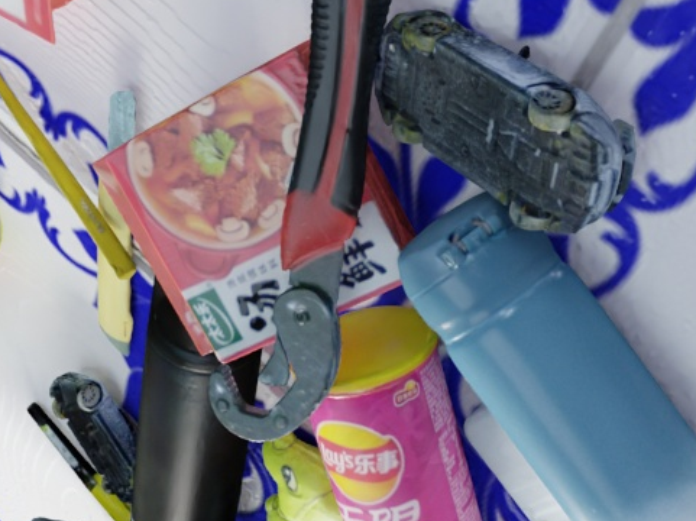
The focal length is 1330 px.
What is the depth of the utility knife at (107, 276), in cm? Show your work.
Opposite edges: (117, 91), (114, 345)
True size across the view ≈ 14.7 cm
Size in the image = sqrt((117 - 114)^2 + (345 - 91)^2) = 254 px
Depth = focal length * true size / size in the image = 1330 * 14.7 / 254 = 77.0 cm
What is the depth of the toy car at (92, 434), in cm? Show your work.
Opposite edges: (53, 381), (131, 498)
True size across the view ≈ 9.5 cm
Size in the image = sqrt((131 - 53)^2 + (498 - 381)^2) = 141 px
Depth = focal length * true size / size in the image = 1330 * 9.5 / 141 = 89.6 cm
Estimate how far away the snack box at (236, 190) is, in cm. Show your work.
Opposite edges: (227, 84), (350, 309)
True size across the view ≈ 11.8 cm
Size in the image = sqrt((350 - 227)^2 + (309 - 84)^2) = 256 px
Depth = focal length * true size / size in the image = 1330 * 11.8 / 256 = 61.3 cm
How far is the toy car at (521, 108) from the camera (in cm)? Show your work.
Opposite edges: (383, 31), (616, 204)
True size across the view ≈ 11.4 cm
Size in the image = sqrt((616 - 383)^2 + (204 - 31)^2) = 290 px
Depth = focal length * true size / size in the image = 1330 * 11.4 / 290 = 52.3 cm
